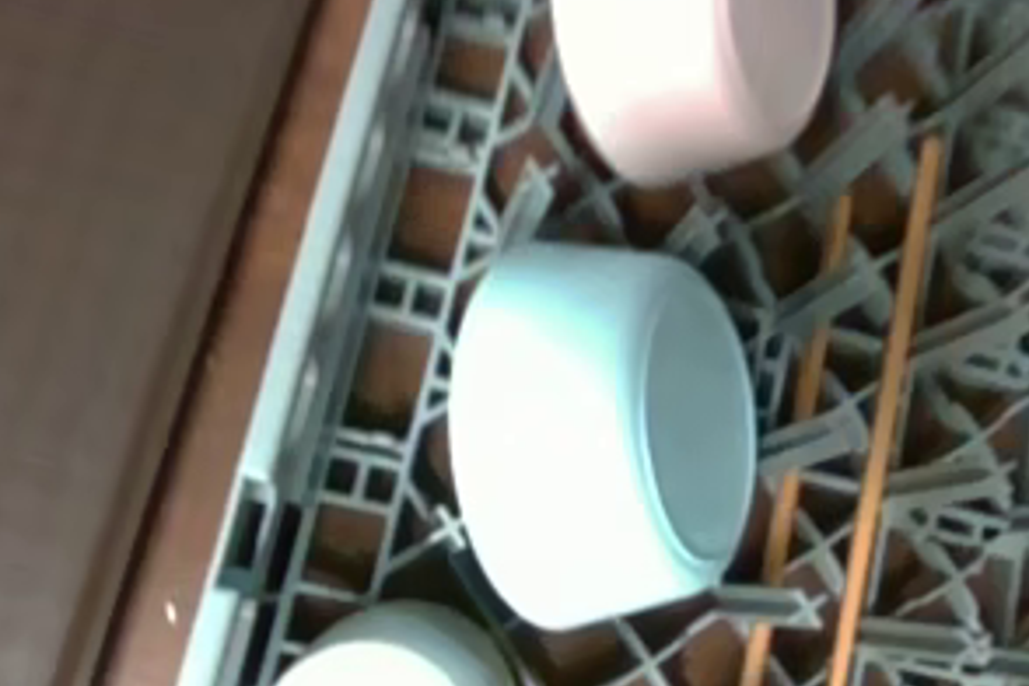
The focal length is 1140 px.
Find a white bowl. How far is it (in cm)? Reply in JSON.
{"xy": [603, 407], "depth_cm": 29.8}
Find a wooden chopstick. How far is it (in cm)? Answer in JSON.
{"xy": [838, 218], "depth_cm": 43.0}
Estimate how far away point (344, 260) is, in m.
0.35
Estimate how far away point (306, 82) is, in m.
0.42
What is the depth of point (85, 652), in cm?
36.8
